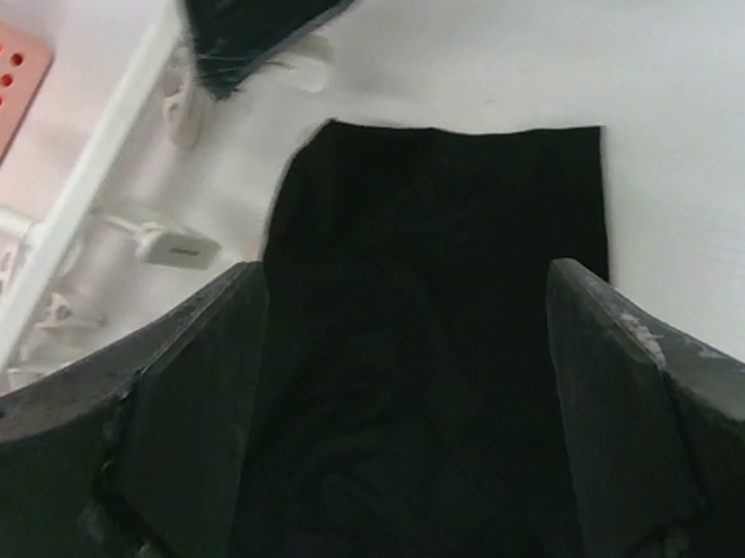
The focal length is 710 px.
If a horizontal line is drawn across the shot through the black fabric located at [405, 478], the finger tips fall above it.
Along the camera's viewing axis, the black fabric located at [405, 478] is 11.1 inches out.
